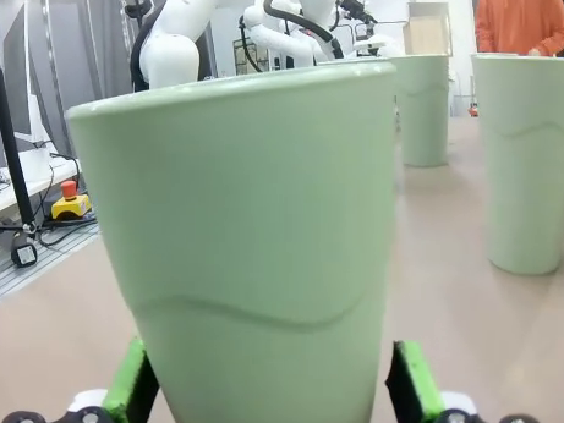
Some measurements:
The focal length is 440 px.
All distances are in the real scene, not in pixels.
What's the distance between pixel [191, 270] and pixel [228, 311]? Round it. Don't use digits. One centimetre
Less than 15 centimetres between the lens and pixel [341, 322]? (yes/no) Yes
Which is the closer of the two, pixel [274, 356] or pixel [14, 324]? Pixel [274, 356]
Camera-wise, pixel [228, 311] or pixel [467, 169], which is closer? Pixel [228, 311]
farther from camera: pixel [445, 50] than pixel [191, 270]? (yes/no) Yes
